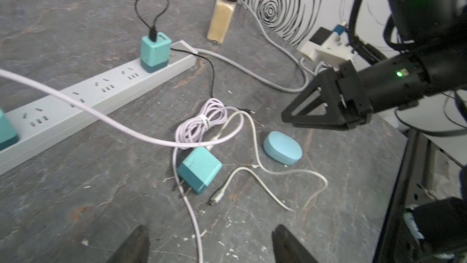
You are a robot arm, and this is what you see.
The axial distance from the jaws to the unplugged teal adapter at <200, 167> is 126 millimeters.
The off-center distance of the power strip from the gripper centerline is 183 millimeters left.
Along where the gripper points, the separation between its tips and the power strip is 134 millimeters.
Taken left-right from the claw, the unplugged teal adapter at <200, 167> is located 11 millimeters left.
